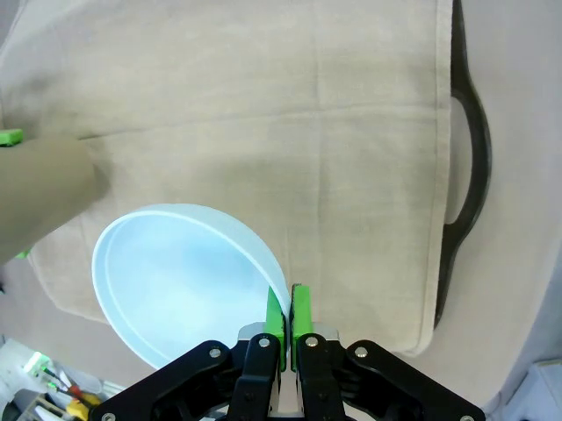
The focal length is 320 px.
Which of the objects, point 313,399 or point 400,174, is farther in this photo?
point 400,174

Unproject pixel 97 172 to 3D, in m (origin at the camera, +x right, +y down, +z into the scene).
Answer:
(-0.155, -0.038, 0.236)

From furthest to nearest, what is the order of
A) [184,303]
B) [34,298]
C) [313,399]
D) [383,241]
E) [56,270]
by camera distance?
[34,298] > [56,270] > [383,241] > [184,303] > [313,399]

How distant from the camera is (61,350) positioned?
37.0 centimetres

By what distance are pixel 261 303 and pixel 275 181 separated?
0.286 feet

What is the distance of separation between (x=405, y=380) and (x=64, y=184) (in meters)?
0.224

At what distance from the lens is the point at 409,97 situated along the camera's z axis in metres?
0.185

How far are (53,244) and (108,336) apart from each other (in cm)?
12.8

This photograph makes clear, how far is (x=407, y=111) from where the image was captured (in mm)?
188

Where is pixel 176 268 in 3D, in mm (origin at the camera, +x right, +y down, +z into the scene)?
(-58, 28, 168)

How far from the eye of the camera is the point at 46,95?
22.1 centimetres

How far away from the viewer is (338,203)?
21.5 cm

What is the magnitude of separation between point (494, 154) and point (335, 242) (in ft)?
0.443

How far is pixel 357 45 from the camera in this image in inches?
7.00

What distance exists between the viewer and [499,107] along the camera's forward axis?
0.581 feet

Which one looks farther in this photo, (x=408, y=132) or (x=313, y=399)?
(x=408, y=132)

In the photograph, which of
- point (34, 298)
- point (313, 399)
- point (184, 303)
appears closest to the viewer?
point (313, 399)

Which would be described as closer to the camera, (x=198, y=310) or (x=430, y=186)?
(x=198, y=310)

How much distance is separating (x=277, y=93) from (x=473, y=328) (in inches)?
10.15

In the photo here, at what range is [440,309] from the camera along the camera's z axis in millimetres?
215

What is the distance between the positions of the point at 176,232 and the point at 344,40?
153mm

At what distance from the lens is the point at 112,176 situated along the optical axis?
237 millimetres

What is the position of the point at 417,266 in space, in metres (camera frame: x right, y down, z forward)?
(0.099, 0.036, 0.219)
